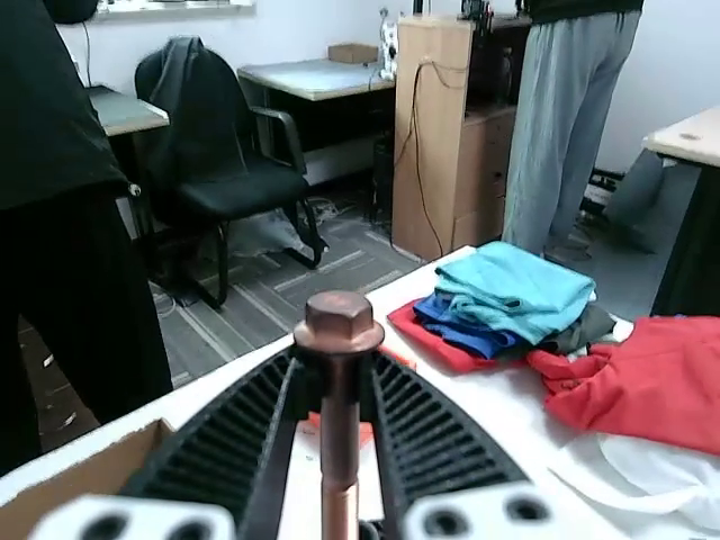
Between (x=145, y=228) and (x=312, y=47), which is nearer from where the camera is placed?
(x=145, y=228)

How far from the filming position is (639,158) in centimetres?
212.7

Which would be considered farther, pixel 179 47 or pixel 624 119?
pixel 624 119

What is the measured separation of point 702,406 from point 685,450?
40mm

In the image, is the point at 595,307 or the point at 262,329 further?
the point at 262,329

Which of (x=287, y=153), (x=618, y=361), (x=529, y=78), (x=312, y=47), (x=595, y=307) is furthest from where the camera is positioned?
(x=312, y=47)

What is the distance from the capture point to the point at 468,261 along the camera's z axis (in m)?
0.67

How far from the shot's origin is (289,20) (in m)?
2.03

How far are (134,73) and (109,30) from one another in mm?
146

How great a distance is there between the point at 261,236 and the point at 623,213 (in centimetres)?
153.8

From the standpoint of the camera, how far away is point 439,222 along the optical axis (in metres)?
1.92

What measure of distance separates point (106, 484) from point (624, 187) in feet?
7.39

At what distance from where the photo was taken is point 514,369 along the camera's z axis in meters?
0.59

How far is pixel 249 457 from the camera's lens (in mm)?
92

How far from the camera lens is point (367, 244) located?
210.6 centimetres

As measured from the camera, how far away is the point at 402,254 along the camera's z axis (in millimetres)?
2053

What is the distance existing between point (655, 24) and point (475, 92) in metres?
0.88

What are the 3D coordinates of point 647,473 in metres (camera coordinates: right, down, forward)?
(0.253, 0.180, 0.448)

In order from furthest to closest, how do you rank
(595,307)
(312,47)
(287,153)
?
(312,47), (287,153), (595,307)

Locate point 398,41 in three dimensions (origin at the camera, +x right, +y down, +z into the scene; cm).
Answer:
(13.4, -78.8, 176.2)

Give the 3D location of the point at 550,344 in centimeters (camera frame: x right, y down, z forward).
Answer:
(21.2, 8.4, 56.6)

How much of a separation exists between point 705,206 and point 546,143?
1.475ft

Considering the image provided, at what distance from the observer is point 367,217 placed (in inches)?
91.29
